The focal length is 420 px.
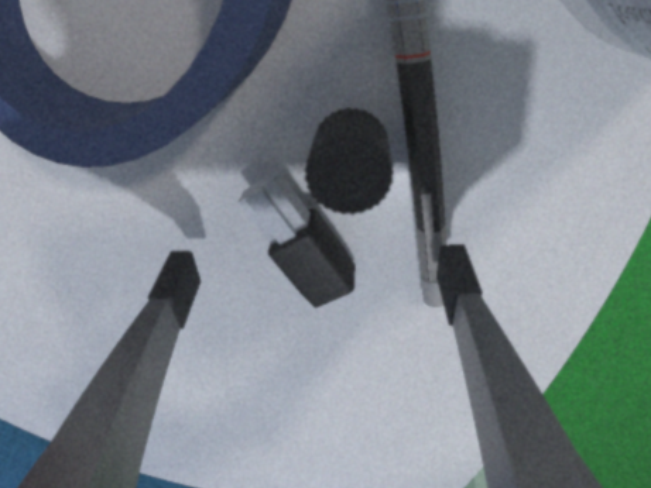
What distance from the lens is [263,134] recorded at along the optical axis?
10.5 cm

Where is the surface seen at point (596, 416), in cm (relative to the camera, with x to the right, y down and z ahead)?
(139.8, 94.2, 176.4)

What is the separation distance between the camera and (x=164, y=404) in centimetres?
18.0

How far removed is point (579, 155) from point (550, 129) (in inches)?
0.52

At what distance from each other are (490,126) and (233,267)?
0.282 ft

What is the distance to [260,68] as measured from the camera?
95 millimetres

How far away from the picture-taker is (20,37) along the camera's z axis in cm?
8.8

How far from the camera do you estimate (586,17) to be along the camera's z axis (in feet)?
0.238

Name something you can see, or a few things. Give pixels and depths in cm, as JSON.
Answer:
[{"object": "cap", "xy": [349, 162], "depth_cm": 8.6}, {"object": "plug", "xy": [300, 241], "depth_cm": 10.5}, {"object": "pencil", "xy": [414, 89], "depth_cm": 8.8}]

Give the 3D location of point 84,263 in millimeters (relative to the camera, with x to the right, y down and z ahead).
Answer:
(-87, 8, 135)

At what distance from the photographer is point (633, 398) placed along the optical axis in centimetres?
168.3

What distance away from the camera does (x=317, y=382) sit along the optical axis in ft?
0.522

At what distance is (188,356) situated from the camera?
157 mm

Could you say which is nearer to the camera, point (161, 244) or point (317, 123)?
point (317, 123)

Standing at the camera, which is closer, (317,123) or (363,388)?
(317,123)

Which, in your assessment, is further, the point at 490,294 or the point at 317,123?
the point at 490,294

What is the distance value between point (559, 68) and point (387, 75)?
45 millimetres

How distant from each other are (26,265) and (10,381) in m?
0.117
